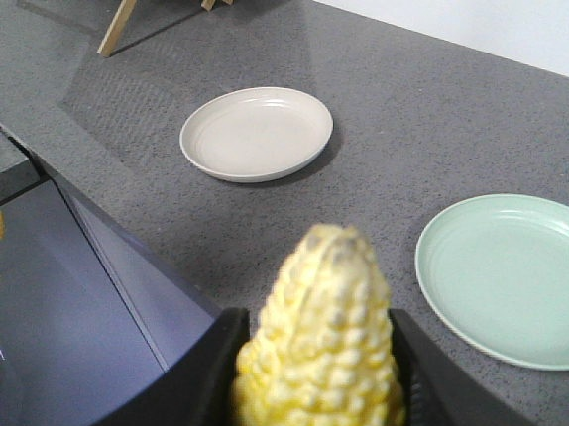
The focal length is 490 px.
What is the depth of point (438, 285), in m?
0.46
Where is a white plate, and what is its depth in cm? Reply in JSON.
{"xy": [256, 134], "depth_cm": 65.8}
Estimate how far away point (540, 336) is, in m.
0.42
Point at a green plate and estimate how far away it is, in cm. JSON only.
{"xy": [520, 272], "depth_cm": 46.8}
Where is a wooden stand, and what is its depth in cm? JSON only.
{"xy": [111, 42], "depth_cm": 84.6}
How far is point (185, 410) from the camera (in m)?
0.07
